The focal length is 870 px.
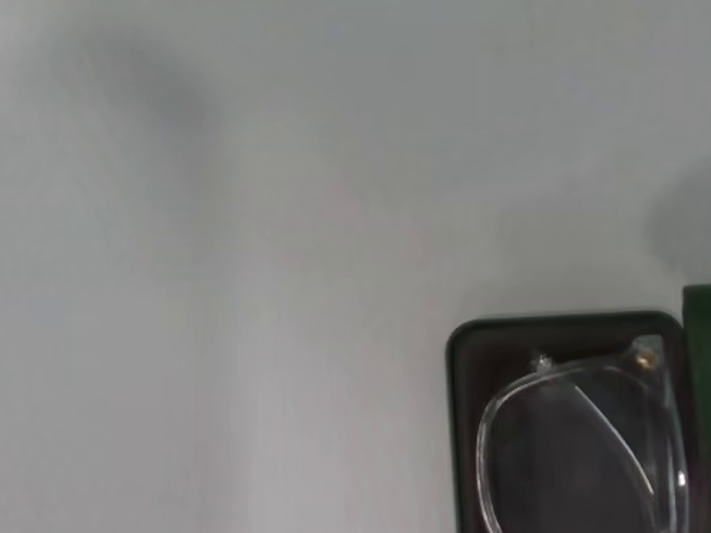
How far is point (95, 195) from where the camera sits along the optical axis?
259mm

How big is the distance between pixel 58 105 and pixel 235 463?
0.120 meters

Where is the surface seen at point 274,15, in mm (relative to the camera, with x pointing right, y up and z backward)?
(-25, 76, -266)

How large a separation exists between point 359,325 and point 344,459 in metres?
0.038

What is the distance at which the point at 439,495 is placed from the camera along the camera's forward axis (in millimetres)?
241

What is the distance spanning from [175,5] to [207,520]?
154mm

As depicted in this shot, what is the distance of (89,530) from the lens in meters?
0.245

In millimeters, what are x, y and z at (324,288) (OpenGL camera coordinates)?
(-9, -6, -252)

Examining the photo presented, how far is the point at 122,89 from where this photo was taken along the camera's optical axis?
0.865ft

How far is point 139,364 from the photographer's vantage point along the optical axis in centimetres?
25.1

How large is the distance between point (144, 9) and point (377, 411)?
5.55 inches

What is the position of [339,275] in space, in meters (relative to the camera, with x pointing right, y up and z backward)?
(-0.005, -0.003, -0.253)

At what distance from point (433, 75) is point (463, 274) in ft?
0.199

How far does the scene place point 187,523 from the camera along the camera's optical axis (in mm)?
244

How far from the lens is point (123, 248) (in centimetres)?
25.6

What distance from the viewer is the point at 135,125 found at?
0.262 metres

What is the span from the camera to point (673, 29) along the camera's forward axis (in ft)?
0.849

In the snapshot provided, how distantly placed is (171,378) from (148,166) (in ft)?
0.209
